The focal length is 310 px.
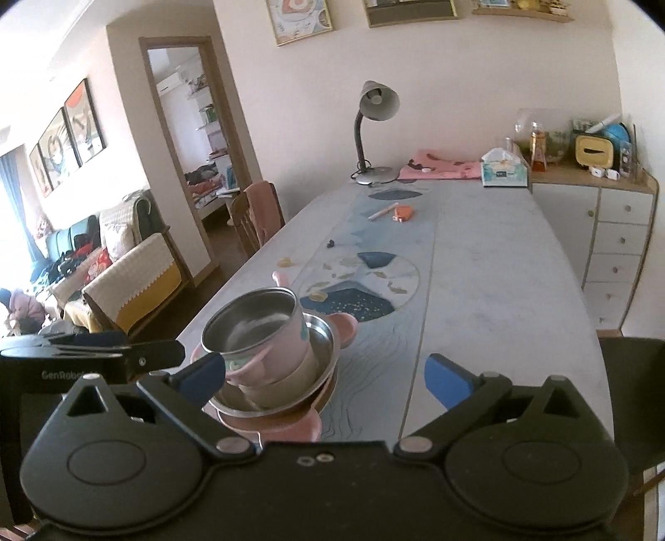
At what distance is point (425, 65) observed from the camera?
3.348 ft

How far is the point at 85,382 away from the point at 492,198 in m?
1.00

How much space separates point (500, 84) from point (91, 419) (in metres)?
1.46

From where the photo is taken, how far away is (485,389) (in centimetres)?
7.7

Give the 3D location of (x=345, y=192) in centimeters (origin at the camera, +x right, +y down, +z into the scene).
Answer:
(7.2, -35.0, 115.1)

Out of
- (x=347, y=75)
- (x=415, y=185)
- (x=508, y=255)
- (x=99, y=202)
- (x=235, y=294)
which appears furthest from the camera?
(x=99, y=202)

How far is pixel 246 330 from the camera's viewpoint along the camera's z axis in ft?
1.31

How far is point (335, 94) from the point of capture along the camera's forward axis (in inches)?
48.42

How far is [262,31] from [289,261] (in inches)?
49.00

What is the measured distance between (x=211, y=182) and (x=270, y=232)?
110.86 inches

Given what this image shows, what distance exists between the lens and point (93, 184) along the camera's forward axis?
6.973 feet

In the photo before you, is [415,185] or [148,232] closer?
[415,185]

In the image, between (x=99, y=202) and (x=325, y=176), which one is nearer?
(x=325, y=176)

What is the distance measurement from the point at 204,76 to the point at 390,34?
256.4 cm

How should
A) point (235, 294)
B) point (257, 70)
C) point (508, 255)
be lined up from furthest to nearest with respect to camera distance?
point (257, 70) → point (235, 294) → point (508, 255)

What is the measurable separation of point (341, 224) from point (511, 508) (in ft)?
2.91

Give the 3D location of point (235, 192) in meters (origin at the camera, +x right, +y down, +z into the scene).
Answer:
(-1.044, -1.040, 3.348)

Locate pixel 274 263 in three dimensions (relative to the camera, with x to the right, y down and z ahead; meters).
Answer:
(-0.135, -0.051, 0.785)

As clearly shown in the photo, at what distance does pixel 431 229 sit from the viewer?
29.34 inches

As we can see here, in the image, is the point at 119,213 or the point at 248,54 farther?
the point at 119,213

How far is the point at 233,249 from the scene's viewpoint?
9.541ft

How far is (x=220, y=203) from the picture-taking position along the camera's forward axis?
3656 mm

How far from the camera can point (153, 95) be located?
1.83 meters
